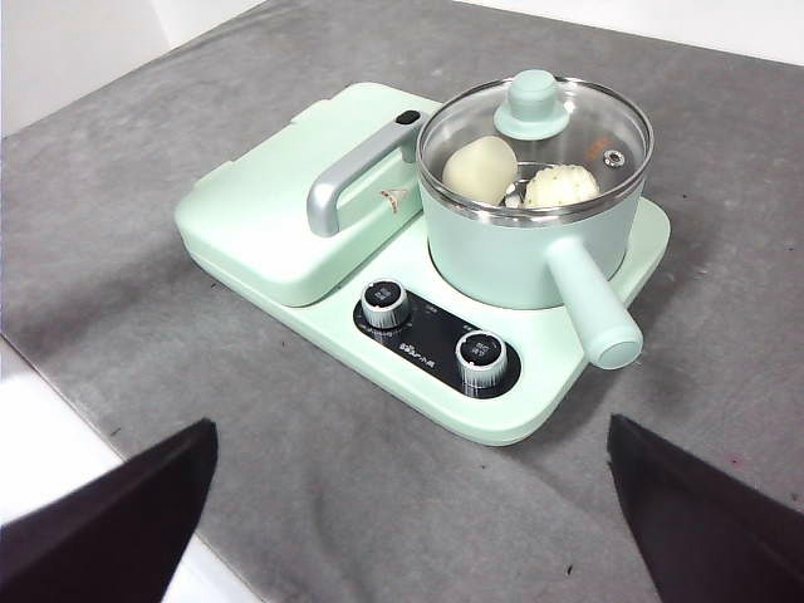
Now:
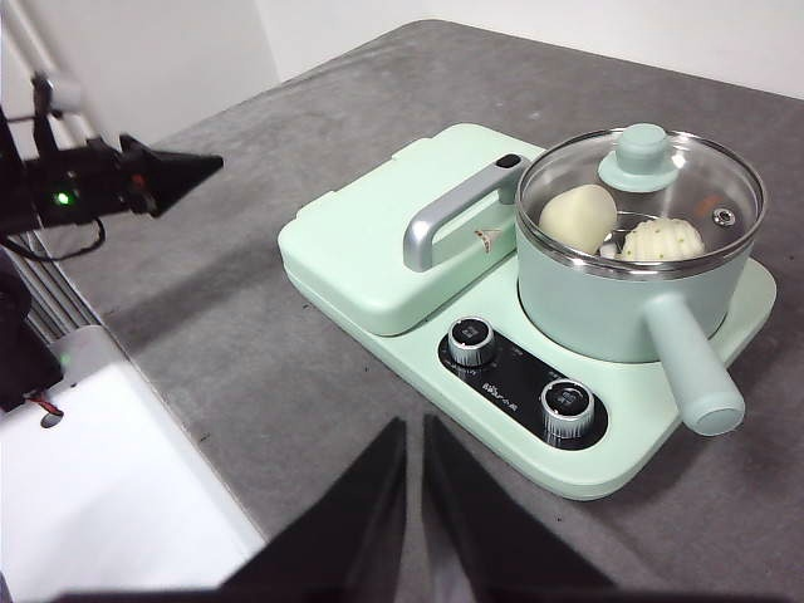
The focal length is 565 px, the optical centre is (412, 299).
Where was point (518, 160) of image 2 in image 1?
[417, 116]
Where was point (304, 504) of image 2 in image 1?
[228, 486]
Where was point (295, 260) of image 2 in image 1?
[196, 238]
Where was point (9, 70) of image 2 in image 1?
out of view
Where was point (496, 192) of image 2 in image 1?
[399, 150]
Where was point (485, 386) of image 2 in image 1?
[402, 346]
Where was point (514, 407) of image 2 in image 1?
[431, 364]
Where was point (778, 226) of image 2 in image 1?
[670, 167]
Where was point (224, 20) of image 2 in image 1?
out of view
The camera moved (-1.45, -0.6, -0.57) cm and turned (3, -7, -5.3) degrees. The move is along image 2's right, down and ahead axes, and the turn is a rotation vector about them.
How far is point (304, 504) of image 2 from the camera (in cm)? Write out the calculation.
Match in image 1: (228, 486)
Lens distortion: small
With the camera's turn undone = (228, 486) rotated by (-3, 7, 5.3) degrees = (282, 498)
Disparity in x = 282 - 304 = -22 px
Pixels from centre = 282 - 412 = -130 px
Depth = (focal length * move right - pixels from centre * move ahead) / disparity = (565 * (-1.45) - (-130) * (-0.57)) / (-22) = (-819.25 - 74.1) / (-22) = -893.35 / (-22) = 40.6 cm
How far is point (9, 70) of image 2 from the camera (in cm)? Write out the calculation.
Match in image 1: out of view, so can't triangulate
Depth by eye: about 126.8 cm
